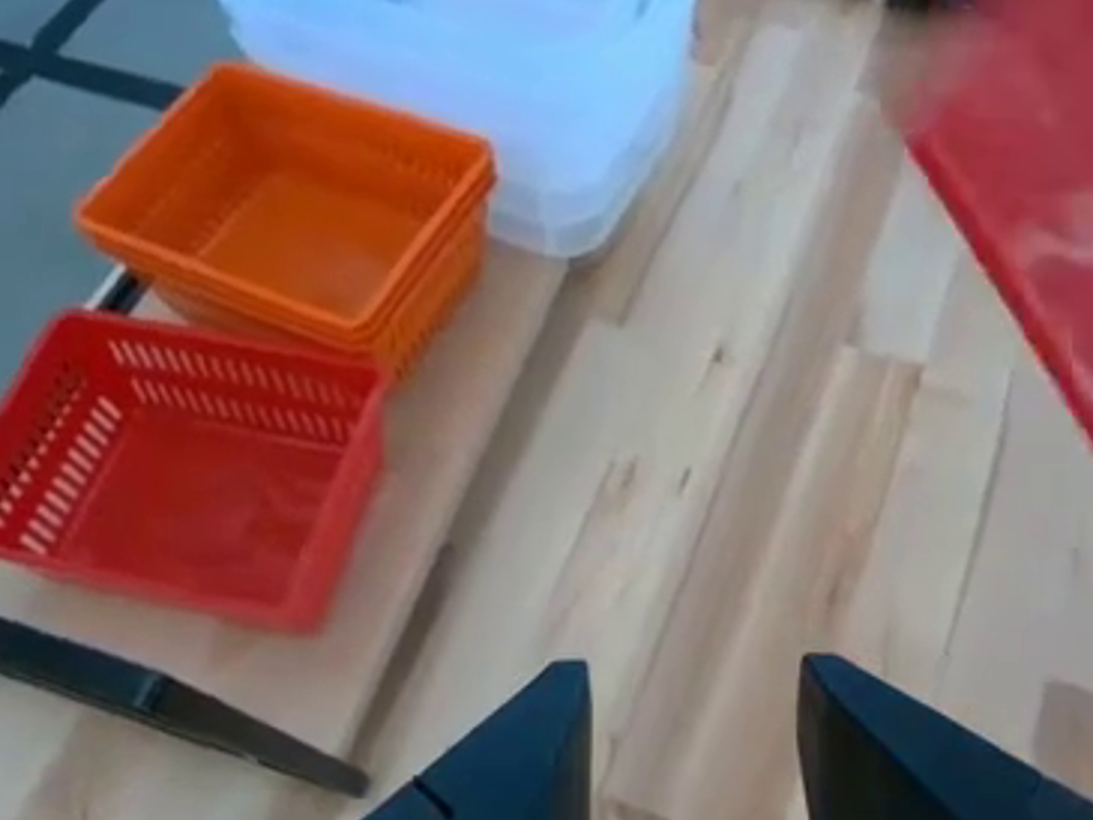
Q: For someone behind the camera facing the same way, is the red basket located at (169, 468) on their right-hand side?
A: no
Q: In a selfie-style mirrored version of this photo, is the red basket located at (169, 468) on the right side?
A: yes
